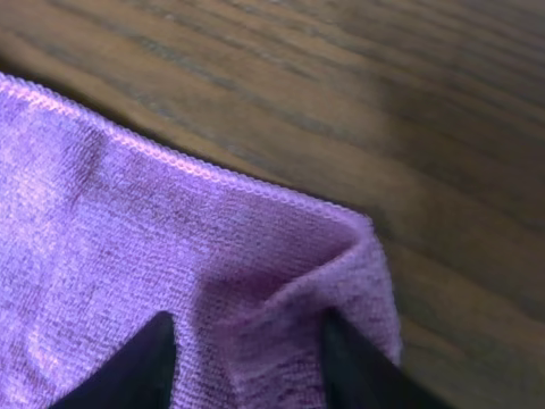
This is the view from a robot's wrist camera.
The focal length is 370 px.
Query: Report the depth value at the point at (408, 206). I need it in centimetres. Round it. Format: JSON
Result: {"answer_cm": 13}
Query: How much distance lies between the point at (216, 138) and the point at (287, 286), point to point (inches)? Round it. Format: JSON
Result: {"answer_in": 2}
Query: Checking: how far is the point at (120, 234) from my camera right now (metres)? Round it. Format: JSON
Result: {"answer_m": 0.11}
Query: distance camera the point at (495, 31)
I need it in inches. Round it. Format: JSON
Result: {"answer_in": 5}
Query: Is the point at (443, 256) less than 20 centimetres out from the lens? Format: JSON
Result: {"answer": true}
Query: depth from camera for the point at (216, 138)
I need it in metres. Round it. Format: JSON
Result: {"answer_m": 0.12}
